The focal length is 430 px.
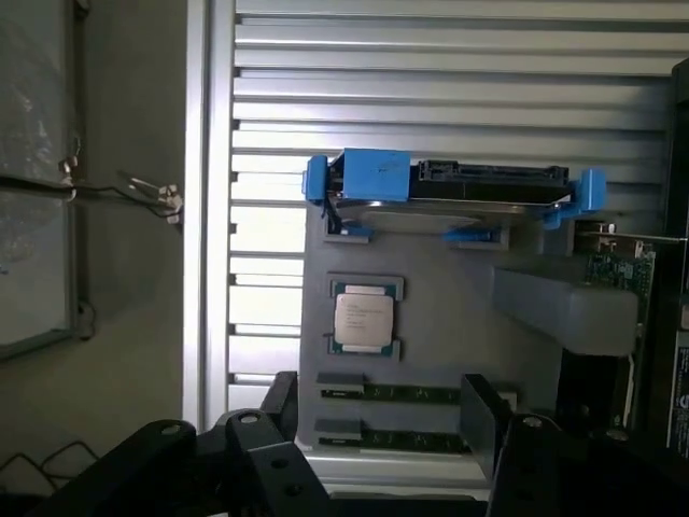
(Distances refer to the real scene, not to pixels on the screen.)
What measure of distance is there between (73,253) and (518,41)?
44.88 inches

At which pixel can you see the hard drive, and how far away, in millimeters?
(451,190), 170 millimeters

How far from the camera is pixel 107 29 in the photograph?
1.119m

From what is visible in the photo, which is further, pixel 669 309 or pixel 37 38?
pixel 37 38

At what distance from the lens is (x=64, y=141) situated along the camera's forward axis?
3.351 feet

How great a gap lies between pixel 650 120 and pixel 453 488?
1.041 ft

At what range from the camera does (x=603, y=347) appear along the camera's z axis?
0.183 m

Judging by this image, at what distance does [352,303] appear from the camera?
12.23 inches

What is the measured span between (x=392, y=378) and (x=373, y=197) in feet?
0.649

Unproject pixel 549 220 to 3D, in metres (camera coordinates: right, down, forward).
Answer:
(0.094, -0.020, 0.192)

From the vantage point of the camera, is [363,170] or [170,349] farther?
[170,349]

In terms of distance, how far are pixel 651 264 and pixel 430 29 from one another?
0.223 m

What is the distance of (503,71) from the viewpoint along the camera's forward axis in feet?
1.040

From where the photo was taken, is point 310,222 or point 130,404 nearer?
point 310,222

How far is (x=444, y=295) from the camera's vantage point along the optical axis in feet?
1.048

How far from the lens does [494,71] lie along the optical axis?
1.041 ft

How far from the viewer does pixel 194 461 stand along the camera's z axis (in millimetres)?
91

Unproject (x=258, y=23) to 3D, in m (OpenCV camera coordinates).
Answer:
(-0.065, -0.185, 0.323)

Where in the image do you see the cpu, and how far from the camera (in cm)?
(363,320), 31.0 cm
